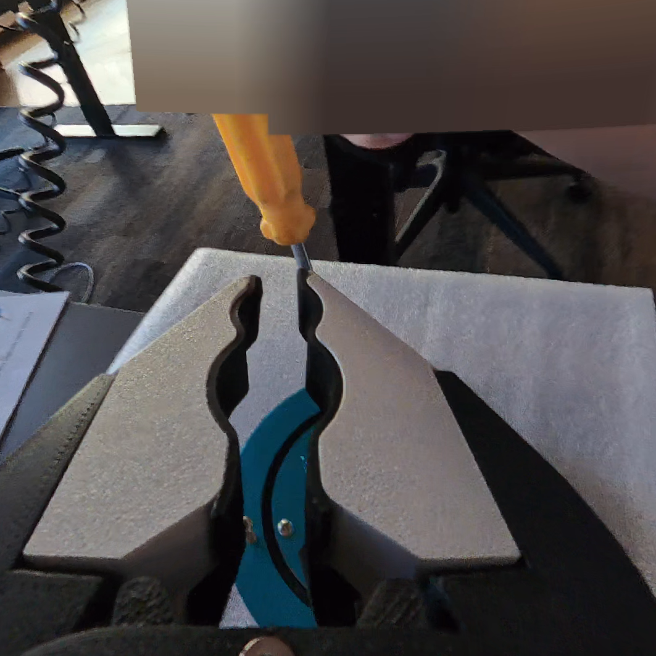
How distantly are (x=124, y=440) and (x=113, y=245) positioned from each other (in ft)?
5.380

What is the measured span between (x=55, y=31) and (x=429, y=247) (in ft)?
5.072

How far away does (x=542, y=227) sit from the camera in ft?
4.382

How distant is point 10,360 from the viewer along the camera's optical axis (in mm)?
307

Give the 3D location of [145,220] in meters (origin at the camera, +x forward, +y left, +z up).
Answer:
(1.611, 0.619, 0.362)

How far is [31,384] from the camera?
29.2 centimetres

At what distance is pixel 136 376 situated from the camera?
0.301 ft

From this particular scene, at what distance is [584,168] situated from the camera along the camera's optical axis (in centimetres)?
29.4

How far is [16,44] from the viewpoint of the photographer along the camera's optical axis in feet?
10.215

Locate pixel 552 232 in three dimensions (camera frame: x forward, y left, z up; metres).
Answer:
(1.316, -0.557, 0.243)

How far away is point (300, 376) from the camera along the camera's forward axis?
26.5cm

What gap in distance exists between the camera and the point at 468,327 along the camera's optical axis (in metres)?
0.272

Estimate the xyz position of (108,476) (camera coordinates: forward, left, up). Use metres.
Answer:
(0.073, 0.033, -0.022)

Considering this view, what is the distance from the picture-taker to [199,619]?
19.4cm
